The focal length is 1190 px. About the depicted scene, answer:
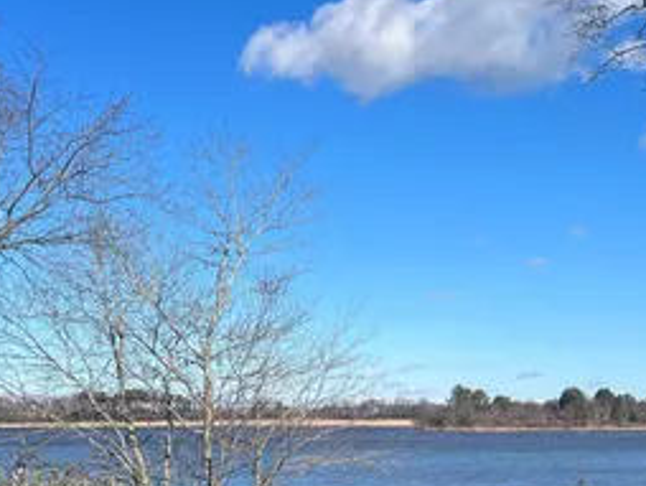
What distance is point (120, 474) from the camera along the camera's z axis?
12588mm

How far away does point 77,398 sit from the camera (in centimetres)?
1257

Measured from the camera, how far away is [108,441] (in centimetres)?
1253

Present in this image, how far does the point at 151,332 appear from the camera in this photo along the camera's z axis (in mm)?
12718

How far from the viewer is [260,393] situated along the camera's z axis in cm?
1297

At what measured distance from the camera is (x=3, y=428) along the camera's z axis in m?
12.9

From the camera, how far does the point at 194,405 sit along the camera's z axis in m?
12.8

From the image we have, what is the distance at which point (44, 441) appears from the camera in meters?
12.6

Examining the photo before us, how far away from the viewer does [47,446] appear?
1265cm

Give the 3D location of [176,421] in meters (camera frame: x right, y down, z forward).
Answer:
(-1.56, 1.90, 12.69)

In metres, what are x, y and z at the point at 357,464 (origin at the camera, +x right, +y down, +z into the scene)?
(0.40, 2.58, 13.81)
